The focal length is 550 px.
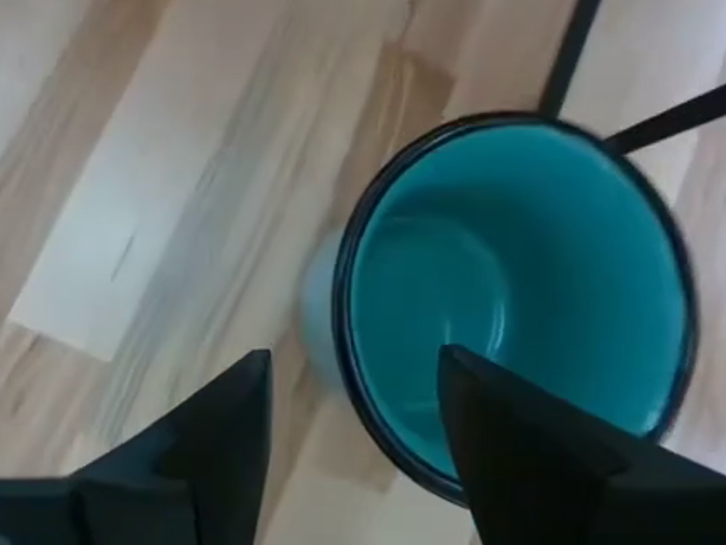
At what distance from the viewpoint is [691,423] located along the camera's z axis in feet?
0.953

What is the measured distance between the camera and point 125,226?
217 millimetres

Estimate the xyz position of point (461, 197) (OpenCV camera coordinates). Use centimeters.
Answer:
(3.8, -2.9, 21.9)

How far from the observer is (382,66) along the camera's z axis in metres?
0.258

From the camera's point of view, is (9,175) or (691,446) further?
(691,446)

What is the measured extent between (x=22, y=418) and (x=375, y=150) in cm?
18.7

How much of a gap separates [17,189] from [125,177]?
0.042m

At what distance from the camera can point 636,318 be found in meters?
0.194

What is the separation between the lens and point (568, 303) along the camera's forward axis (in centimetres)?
21.9

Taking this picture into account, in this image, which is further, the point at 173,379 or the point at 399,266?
the point at 399,266

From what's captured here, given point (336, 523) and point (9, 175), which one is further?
point (336, 523)

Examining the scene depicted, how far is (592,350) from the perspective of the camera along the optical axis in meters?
0.207

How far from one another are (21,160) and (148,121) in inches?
2.11

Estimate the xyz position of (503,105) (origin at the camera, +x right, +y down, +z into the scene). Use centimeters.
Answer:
(6.8, -8.2, 27.7)

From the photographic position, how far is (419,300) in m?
0.244

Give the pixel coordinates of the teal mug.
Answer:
(516, 288)

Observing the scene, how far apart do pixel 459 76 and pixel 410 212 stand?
8.3 centimetres

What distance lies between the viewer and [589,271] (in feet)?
0.680
